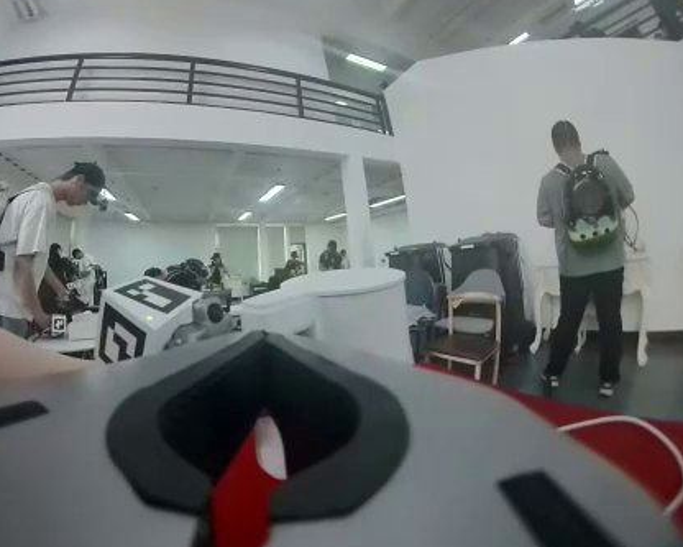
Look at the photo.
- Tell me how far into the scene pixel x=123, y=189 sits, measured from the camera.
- About 2.90 m
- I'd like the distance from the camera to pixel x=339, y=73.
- About 3.17 m
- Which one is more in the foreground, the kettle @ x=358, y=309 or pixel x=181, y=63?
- The kettle @ x=358, y=309
